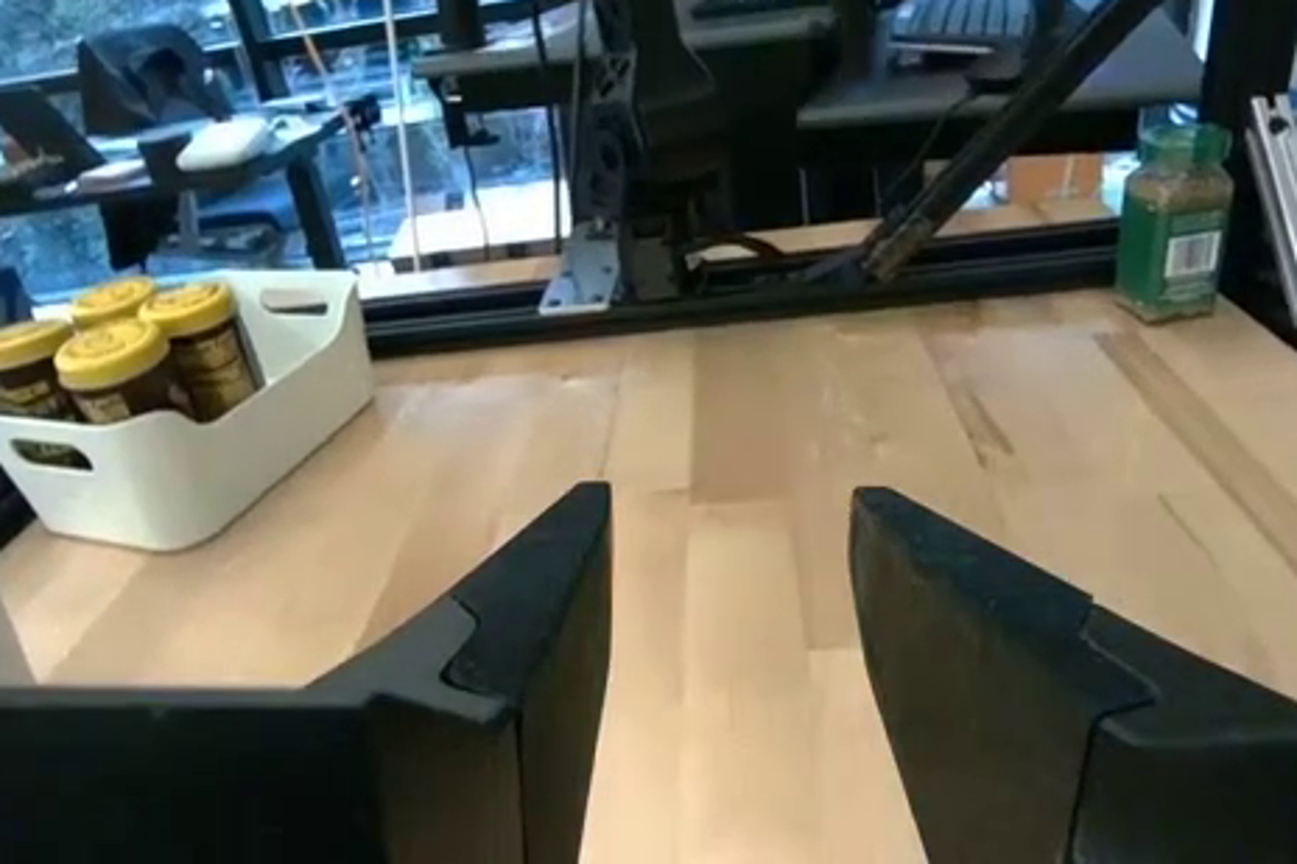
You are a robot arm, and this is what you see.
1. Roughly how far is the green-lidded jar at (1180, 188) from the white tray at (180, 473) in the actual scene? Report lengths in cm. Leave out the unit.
55.8
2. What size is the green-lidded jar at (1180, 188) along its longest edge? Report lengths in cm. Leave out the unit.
11.0
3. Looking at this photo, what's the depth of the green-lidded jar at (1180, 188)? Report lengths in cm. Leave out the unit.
50.1
